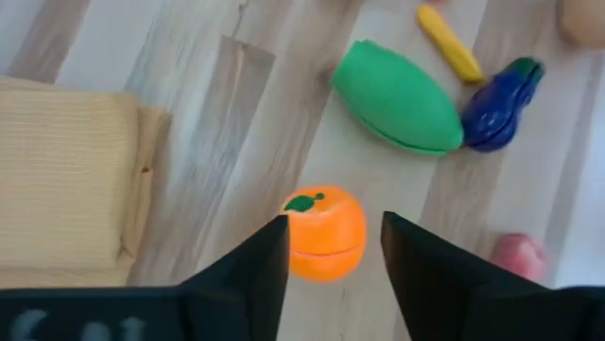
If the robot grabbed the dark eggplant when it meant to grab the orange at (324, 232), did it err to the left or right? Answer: Right.
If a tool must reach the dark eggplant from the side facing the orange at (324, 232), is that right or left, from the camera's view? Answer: Left.
